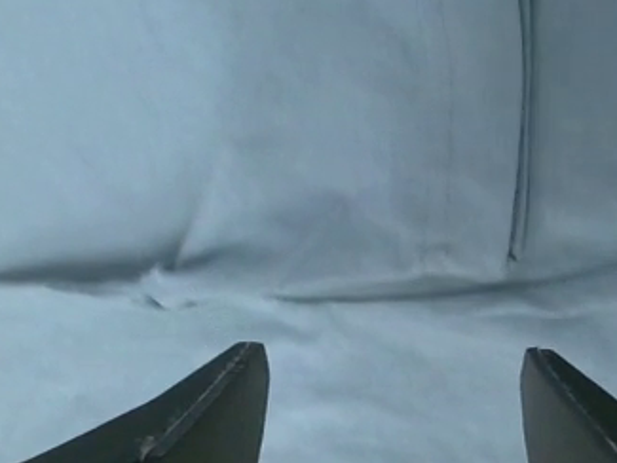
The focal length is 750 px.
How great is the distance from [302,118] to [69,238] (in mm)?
120

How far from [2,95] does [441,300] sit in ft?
0.561

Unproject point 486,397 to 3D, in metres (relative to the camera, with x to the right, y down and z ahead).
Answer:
(0.054, 0.051, 0.220)

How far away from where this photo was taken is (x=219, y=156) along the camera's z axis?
23.7cm

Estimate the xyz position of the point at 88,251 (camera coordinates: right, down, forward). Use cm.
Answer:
(-8.1, 0.8, 28.8)

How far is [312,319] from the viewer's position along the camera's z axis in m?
0.245

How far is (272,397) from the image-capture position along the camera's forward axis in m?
0.269

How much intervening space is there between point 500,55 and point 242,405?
10.6 cm

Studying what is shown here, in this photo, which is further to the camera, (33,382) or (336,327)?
(33,382)

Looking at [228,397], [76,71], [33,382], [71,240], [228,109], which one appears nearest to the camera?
[228,397]

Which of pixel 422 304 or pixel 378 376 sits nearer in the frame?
pixel 422 304

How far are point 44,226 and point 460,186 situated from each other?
170 mm

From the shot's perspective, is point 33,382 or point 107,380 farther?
point 33,382

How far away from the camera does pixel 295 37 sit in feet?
0.677

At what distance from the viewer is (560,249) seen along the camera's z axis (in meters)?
0.189

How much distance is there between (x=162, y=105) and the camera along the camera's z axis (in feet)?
0.789

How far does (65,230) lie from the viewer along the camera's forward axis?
0.290 metres

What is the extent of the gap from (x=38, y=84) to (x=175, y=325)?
0.311ft

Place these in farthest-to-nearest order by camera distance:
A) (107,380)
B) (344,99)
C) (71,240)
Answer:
1. (107,380)
2. (71,240)
3. (344,99)

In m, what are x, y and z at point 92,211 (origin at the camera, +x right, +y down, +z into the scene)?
(-0.076, -0.007, 0.277)

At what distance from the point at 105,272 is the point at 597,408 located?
221 mm

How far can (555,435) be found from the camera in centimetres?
10.7

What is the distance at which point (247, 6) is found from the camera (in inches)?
8.28
